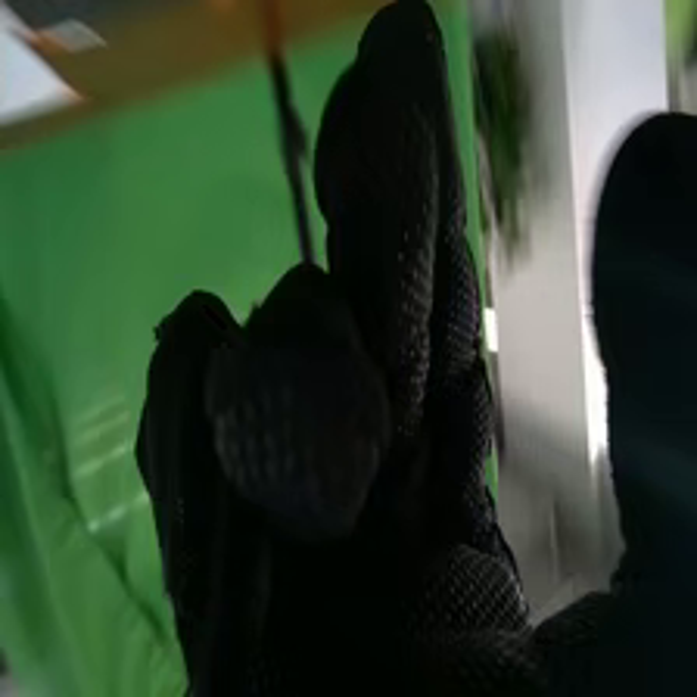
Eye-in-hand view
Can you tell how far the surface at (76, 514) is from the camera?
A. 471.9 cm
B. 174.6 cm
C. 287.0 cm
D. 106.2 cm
D

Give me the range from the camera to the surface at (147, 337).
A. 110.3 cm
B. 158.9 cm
A

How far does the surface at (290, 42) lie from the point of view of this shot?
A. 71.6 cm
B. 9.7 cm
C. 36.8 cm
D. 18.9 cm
C

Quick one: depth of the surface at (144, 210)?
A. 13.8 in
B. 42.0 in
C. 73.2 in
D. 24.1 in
B

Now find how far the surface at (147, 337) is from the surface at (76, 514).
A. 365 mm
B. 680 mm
A

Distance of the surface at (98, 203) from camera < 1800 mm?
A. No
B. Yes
B

